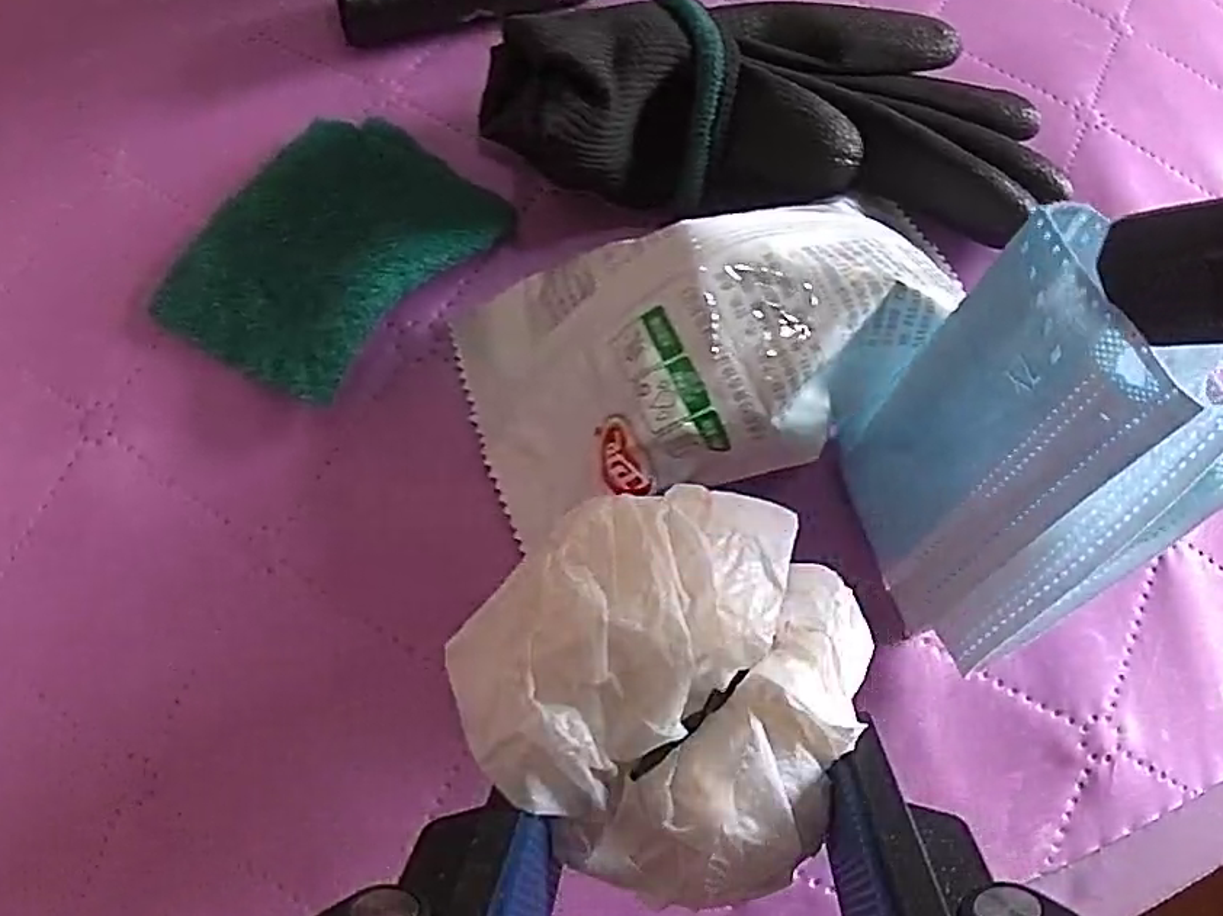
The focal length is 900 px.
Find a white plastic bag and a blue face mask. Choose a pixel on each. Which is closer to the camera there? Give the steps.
White plastic bag: at (674, 356), depth ≈ 16.4 cm
Blue face mask: at (1021, 447), depth ≈ 13.8 cm
Comparison: 13.8 < 16.4
Answer: blue face mask
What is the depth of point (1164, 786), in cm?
18.6
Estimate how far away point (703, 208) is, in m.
0.212
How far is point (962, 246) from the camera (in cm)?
22.3
